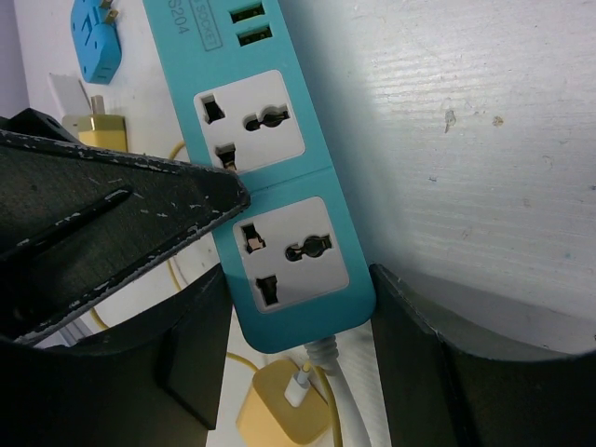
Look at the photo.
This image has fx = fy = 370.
Query: Give me the range from the camera to the teal power strip near (289, 178). (in cm)
Result: 12.8
Query: Of the spot at pixel (1, 169) and the spot at pixel (435, 120), is the latter farther from the camera? Answer yes or no.
Result: yes
Query: Is it the case that the spot at pixel (510, 347) lies farther from the camera than the spot at pixel (564, 309)? Answer yes or no.
Result: no
Query: what is distance of the spot at pixel (208, 189) to the camera
(in cm)
Result: 11.6
Query: Give me the depth of the spot at pixel (581, 243). (in cm)
Result: 10.0
Query: how far the spot at pixel (435, 120) from the teal power strip near (289, 178)
(in cm)
Result: 5.3
